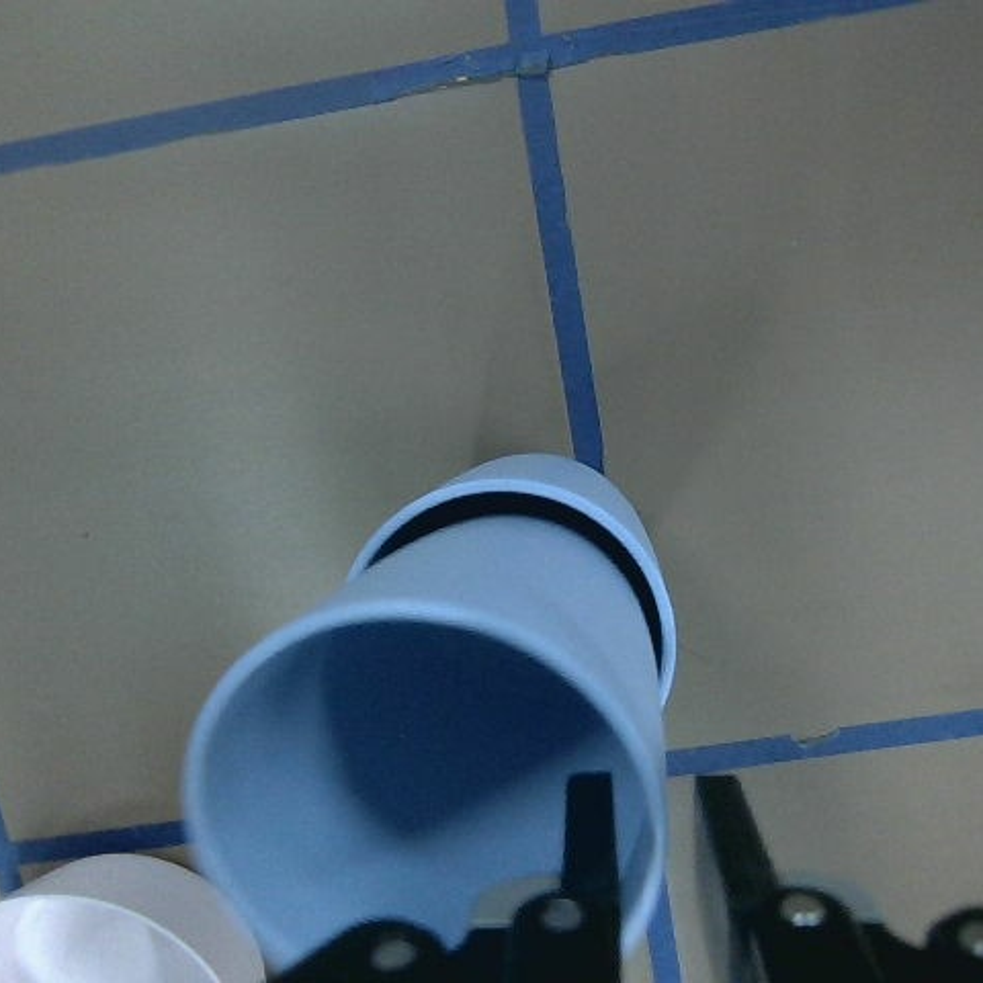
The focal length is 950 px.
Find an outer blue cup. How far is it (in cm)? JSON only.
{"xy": [383, 756], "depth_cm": 18.8}
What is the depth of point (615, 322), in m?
0.30
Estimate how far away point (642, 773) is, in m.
0.14
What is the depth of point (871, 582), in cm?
31.7
